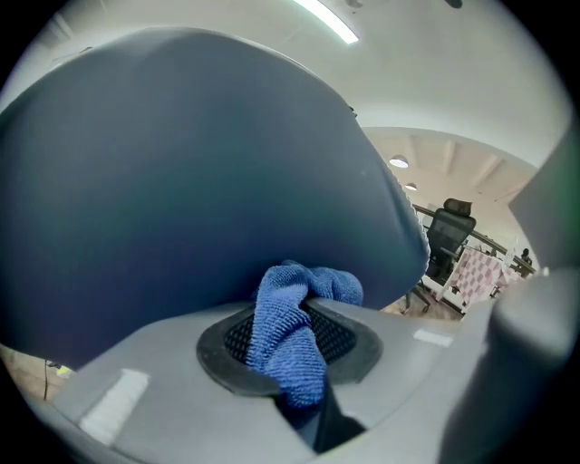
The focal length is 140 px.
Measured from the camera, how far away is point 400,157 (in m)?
2.744

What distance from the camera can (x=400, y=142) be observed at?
2537mm

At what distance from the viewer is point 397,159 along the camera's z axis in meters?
2.770
